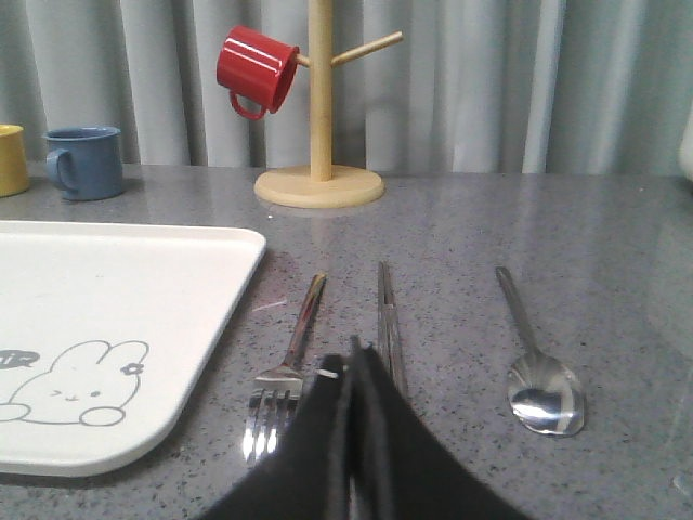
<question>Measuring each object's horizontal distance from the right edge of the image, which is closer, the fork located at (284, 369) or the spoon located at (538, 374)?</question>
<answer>The spoon.</answer>
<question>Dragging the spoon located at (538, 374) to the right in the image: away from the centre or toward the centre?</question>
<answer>Away from the centre.</answer>
